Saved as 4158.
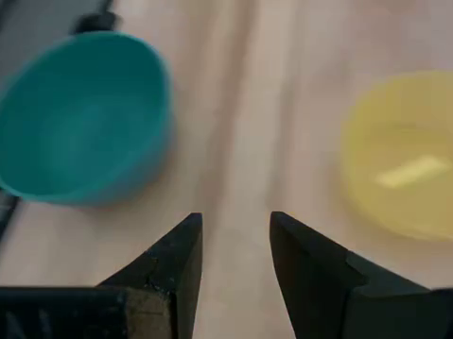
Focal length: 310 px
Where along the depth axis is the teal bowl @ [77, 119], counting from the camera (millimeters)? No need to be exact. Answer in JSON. {"value_mm": 271}
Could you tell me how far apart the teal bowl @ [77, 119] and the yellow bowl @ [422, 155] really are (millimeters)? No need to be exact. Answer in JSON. {"value_mm": 287}
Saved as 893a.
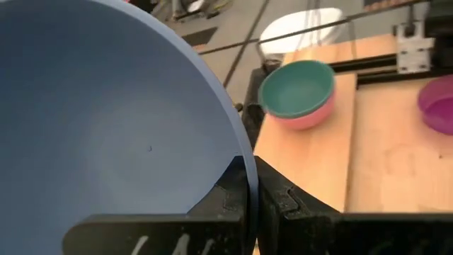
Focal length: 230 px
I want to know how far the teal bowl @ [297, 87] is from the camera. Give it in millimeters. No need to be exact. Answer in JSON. {"value_mm": 499}
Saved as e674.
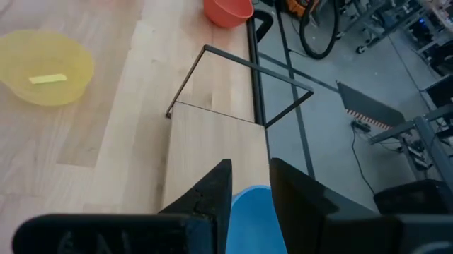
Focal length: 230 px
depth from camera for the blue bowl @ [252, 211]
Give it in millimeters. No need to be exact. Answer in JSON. {"value_mm": 282}
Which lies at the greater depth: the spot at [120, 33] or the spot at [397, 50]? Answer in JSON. {"value": "spot at [397, 50]"}
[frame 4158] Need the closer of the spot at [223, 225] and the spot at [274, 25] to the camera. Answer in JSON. {"value": "spot at [223, 225]"}
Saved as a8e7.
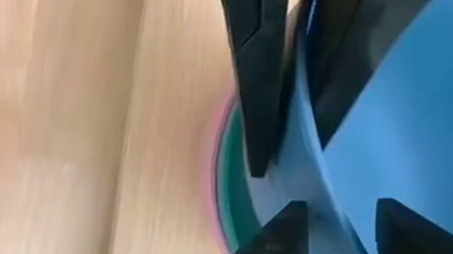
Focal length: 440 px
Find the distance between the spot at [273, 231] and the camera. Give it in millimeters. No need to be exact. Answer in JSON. {"value_mm": 83}
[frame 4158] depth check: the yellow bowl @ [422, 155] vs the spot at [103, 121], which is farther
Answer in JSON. {"value": "spot at [103, 121]"}
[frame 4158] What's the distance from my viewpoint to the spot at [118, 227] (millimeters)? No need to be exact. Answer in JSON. {"value_mm": 256}
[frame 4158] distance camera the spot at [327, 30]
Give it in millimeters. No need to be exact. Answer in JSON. {"value_mm": 299}
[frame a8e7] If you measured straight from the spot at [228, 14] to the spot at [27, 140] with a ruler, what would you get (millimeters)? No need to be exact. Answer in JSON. {"value_mm": 210}
